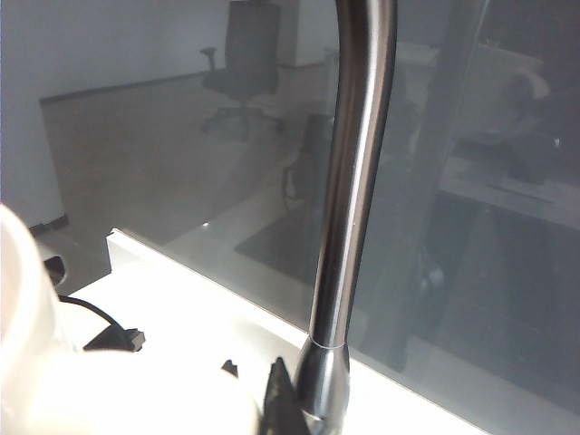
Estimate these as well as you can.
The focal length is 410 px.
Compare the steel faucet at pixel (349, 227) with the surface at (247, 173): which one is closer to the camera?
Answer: steel faucet at pixel (349, 227)
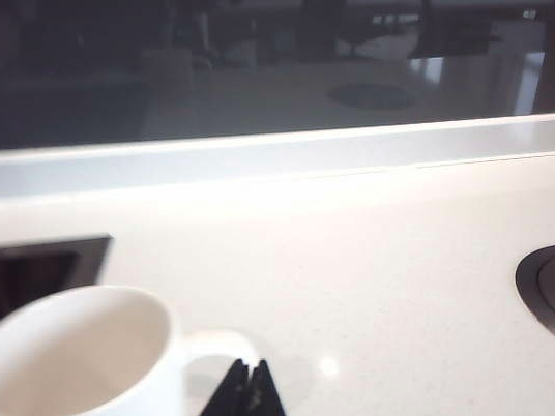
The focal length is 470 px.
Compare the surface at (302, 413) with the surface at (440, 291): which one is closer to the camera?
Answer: surface at (302, 413)
